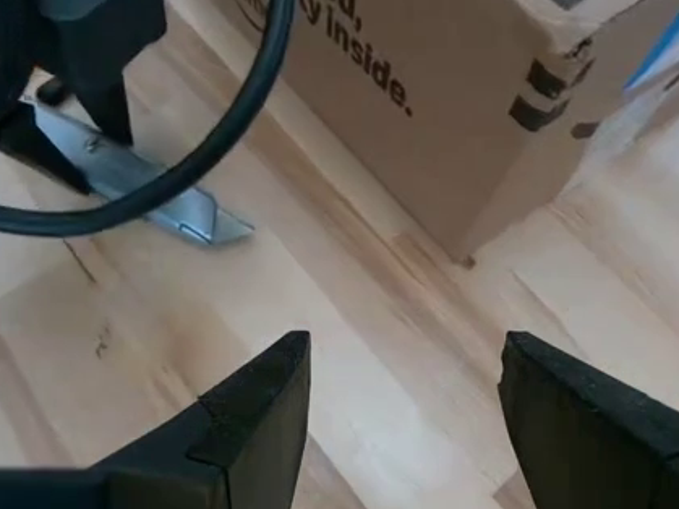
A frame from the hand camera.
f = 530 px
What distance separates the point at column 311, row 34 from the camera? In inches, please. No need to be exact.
The depth is 10 inches.

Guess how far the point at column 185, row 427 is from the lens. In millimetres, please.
About 67 millimetres.

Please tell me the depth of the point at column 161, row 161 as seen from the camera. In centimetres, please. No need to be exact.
Roughly 30 centimetres from the viewpoint.

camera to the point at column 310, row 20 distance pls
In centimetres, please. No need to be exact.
Looks like 26 centimetres.

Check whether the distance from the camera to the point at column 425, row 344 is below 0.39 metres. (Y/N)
Y

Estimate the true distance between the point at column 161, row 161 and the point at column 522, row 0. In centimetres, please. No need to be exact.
approx 21 centimetres

